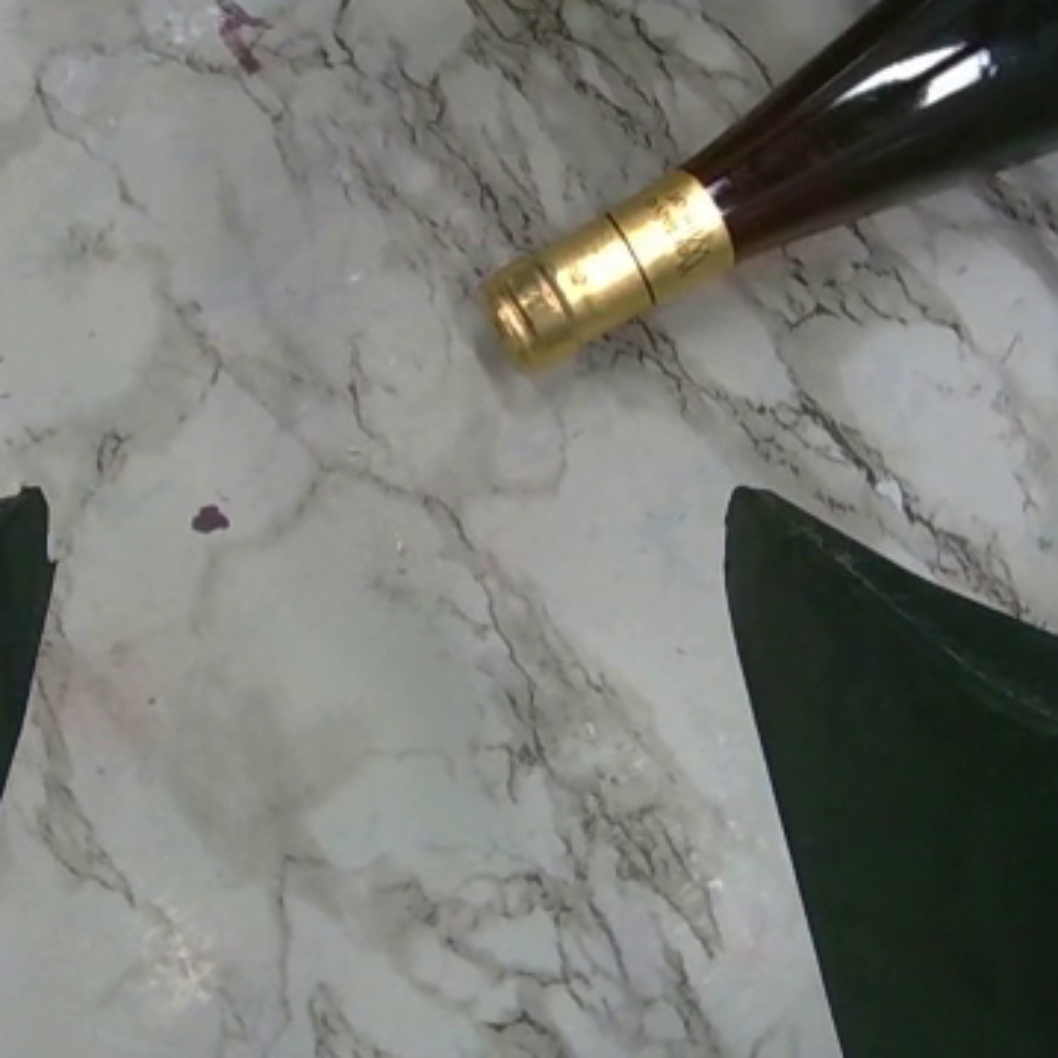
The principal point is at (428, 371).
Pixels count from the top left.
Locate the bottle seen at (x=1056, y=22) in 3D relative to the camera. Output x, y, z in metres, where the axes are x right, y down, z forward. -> [0.158, -0.088, 0.288]
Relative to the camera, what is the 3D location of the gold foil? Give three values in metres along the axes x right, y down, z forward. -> [0.060, -0.032, 0.293]
